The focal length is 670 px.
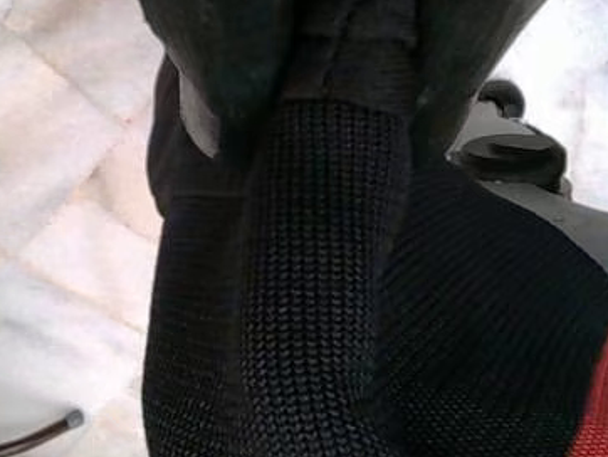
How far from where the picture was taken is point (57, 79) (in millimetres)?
796

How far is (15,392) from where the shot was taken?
98.3 cm

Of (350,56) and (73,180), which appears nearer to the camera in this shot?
(350,56)

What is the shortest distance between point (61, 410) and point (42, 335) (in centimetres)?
14.2

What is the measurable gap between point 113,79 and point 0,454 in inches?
21.89

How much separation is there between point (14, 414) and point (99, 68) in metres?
0.557

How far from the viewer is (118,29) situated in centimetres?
77.9

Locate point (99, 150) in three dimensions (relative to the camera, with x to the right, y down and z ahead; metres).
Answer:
(-0.260, -0.099, 0.835)

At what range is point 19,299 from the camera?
3.003ft

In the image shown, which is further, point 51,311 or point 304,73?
point 51,311

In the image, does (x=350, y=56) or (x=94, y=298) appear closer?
(x=350, y=56)

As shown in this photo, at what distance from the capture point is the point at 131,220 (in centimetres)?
87.9

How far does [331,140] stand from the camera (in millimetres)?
62

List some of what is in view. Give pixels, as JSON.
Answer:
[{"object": "black garment", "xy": [318, 298]}]

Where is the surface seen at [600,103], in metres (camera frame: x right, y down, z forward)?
(0.364, -0.154, 0.838)

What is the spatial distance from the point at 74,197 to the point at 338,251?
0.853 meters

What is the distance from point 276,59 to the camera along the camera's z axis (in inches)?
2.43

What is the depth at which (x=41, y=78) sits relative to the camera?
79.3 centimetres
